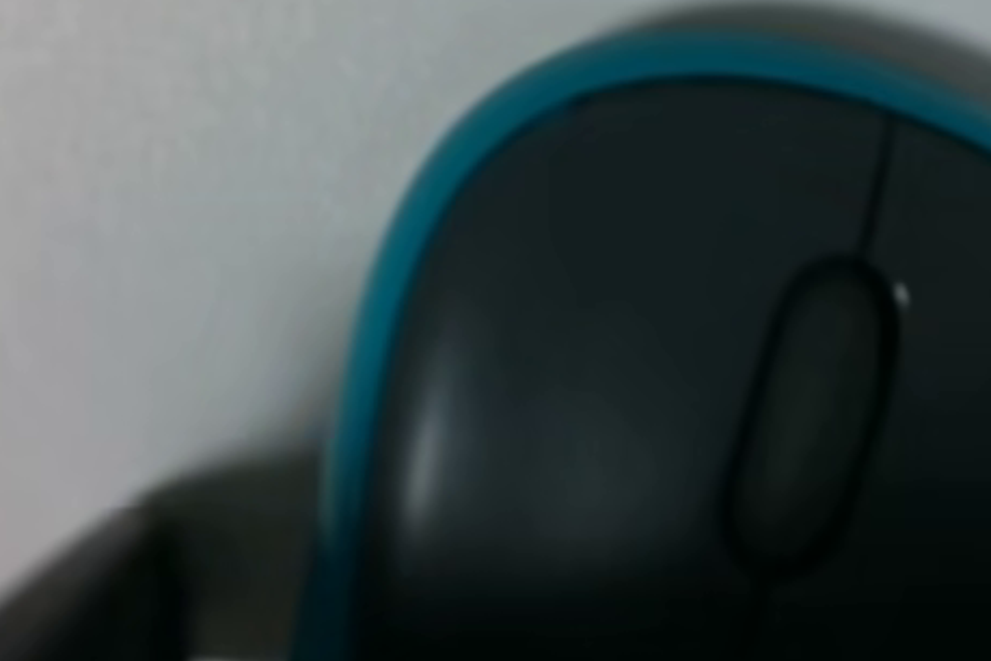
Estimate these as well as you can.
Where is the mouse at column 745, row 428 left-right relative to the gripper fingers, and how far? Use a full sentence.
The sideways correction needed to align the end effector with the mouse at column 745, row 428 is 0.7 centimeters right.

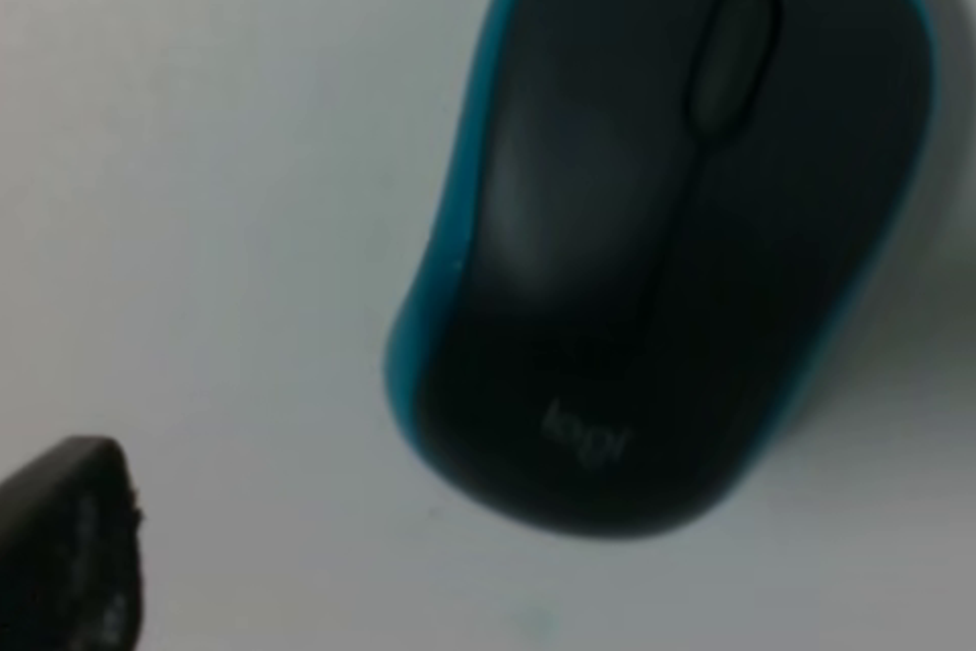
Where is the mouse at column 696, row 114 left-right relative to the gripper fingers, and how far? Use a full sentence.
The sideways correction needed to align the end effector with the mouse at column 696, row 114 is 1.3 centimeters right.

